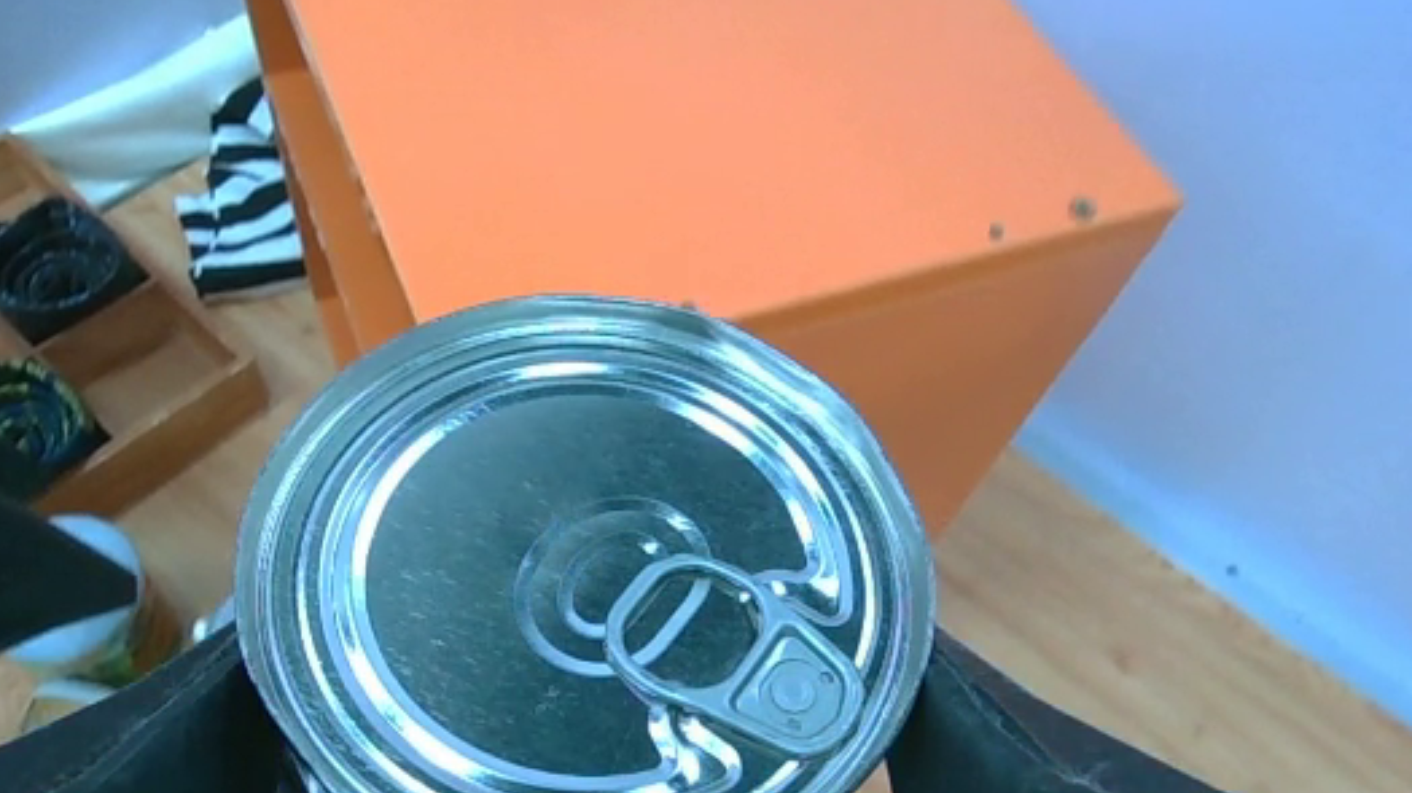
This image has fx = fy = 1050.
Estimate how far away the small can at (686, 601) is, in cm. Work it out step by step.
Physical size ≈ 7.9 cm
Edge pixels: (311, 789), (905, 492)
Size in the image = √((905 − 311)² + (789 − 492)²) = 664 px
Depth = focal length × physical size ÷ size in the image = 1050 × 7.9 ÷ 664 = 12.5 cm
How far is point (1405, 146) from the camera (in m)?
0.478
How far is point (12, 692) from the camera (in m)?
0.551
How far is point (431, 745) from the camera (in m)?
0.113
